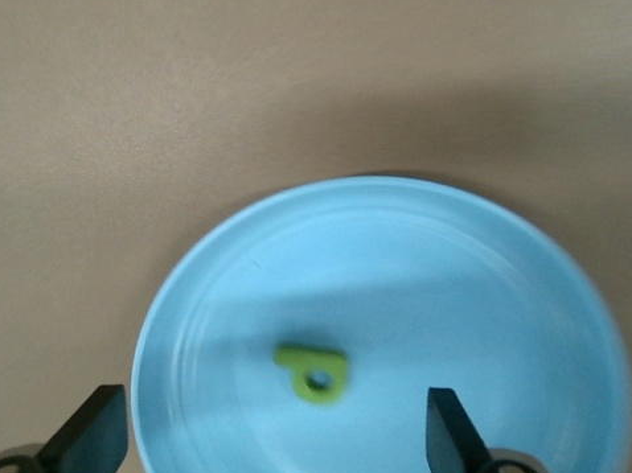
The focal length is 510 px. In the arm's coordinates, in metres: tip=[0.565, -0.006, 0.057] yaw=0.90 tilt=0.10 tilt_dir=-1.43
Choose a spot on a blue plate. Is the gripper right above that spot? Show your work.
Blue plate: at (414, 276)
Where the gripper would land: (292, 348)
Offset right in the picture ≈ 0.052 m
Offset up in the picture ≈ 0.030 m
Picture right, in the arm's axes = (cos(yaw), sin(yaw)) = (cos(0.90), sin(0.90)) = (0.622, 0.783)
Picture up, in the arm's axes = (-sin(yaw), cos(yaw)) = (-0.783, 0.622)
Move = offset right × picture right + offset up × picture up = 0.052 × (0.622, 0.783) + 0.030 × (-0.783, 0.622) = (0.009, 0.059) m
New position = tip + move = (0.565, -0.006) + (0.009, 0.059) = (0.574, 0.053) m
Length of the move = √(0.009² + 0.059²) = 0.060 m
Lined up (within 0.02 m)? 0.060 ≥ 0.02, so no
